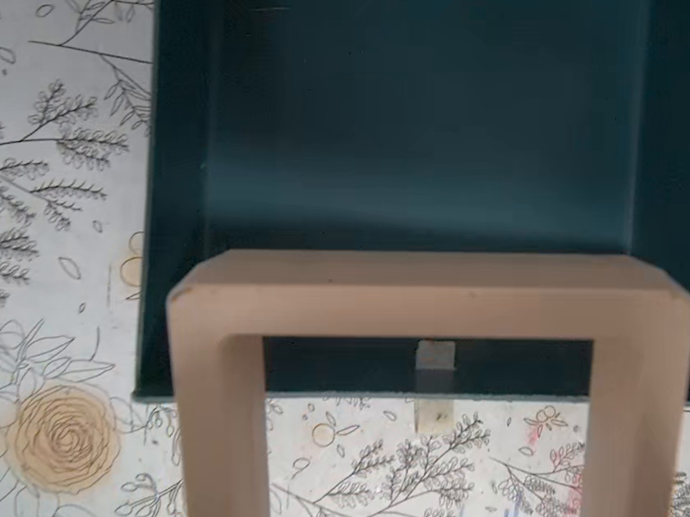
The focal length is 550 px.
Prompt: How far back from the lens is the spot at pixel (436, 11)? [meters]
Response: 0.222

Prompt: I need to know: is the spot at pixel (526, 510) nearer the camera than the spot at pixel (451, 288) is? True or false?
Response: False.

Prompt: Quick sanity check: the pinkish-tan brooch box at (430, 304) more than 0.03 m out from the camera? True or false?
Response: True.

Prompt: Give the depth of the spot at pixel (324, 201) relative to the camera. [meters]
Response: 0.225

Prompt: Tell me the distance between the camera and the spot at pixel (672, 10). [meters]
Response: 0.207

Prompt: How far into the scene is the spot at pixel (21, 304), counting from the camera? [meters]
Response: 0.227

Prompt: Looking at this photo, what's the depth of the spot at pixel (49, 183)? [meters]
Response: 0.225

